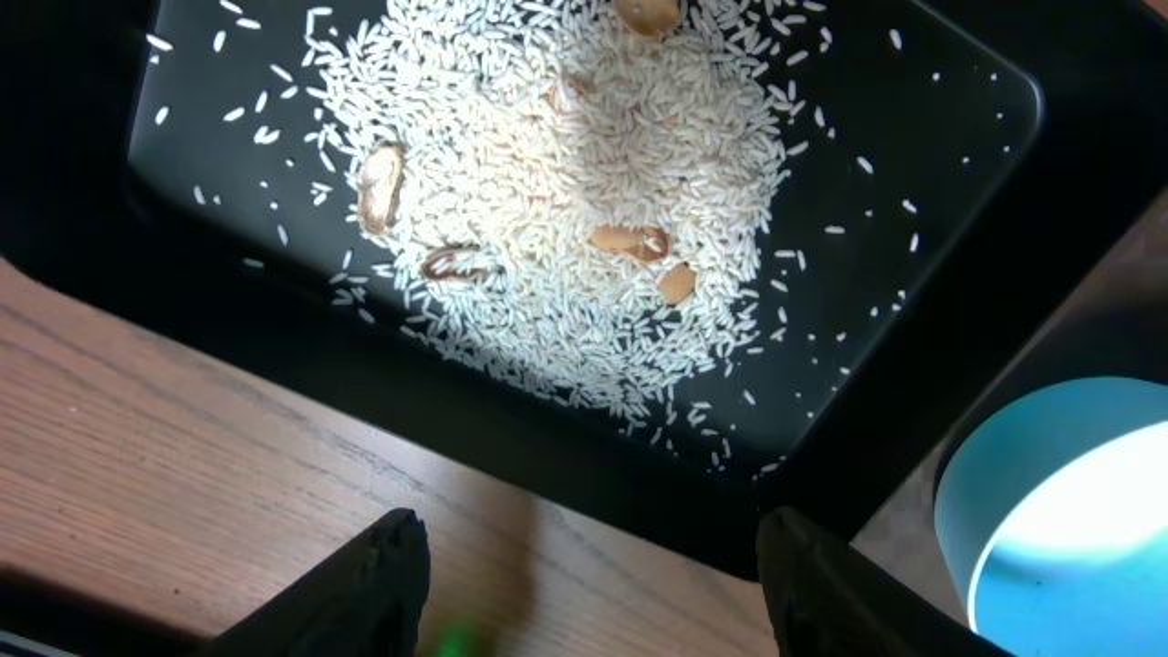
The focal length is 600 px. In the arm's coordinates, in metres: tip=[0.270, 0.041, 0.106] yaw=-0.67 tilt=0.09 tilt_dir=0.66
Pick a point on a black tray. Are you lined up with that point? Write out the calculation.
Black tray: at (106, 236)
Where the gripper would land: (579, 307)
Error right in the picture ≈ -0.145 m
Error up in the picture ≈ 0.027 m
Picture right, in the arm's axes = (cos(yaw), sin(yaw)) = (cos(-0.67), sin(-0.67)) = (0.784, -0.621)
Picture up, in the arm's axes = (-sin(yaw), cos(yaw)) = (0.621, 0.784)
Move = error right × picture right + error up × picture up = -0.145 × (0.784, -0.621) + 0.027 × (0.621, 0.784) = (-0.097, 0.111) m
Goal = tip + move = (0.270, 0.041) + (-0.097, 0.111) = (0.173, 0.152) m
Length of the move = √((-0.097)² + 0.111²) = 0.147 m
Lined up (within 0.02 m)? 0.147 ≥ 0.02, so no
